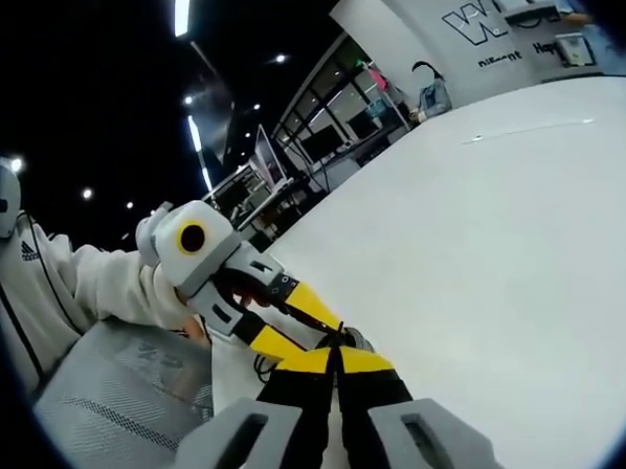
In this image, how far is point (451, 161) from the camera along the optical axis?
0.303 meters

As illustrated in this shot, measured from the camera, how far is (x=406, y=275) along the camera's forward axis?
0.172 meters

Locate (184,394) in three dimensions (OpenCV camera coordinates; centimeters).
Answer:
(-17.0, 20.0, 19.3)

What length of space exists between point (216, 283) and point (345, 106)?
403.6 centimetres

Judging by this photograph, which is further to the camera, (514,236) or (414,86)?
(414,86)

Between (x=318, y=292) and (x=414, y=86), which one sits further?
(x=414, y=86)

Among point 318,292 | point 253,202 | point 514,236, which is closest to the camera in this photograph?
point 514,236

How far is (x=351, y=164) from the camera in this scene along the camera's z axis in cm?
202.8

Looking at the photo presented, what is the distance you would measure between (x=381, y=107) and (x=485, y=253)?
2.605m

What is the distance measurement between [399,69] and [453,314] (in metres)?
2.576

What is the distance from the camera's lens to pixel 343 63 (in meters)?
2.779

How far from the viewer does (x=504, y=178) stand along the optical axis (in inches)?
6.73

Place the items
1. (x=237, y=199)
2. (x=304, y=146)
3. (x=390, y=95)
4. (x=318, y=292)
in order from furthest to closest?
1. (x=237, y=199)
2. (x=304, y=146)
3. (x=390, y=95)
4. (x=318, y=292)

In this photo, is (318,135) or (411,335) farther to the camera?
(318,135)

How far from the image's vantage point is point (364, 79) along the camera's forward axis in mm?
2784

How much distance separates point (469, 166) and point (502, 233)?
17.4 centimetres

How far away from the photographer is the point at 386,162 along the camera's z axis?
58.8cm

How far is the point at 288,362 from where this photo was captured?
0.083 m

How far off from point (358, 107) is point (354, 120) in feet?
1.534

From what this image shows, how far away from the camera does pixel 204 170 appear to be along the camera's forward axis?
4.234 meters

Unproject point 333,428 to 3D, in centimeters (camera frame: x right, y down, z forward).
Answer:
(1.0, 11.4, 9.3)

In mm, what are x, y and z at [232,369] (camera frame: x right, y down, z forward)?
(-99, 159, 218)

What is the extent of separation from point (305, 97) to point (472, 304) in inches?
184.54
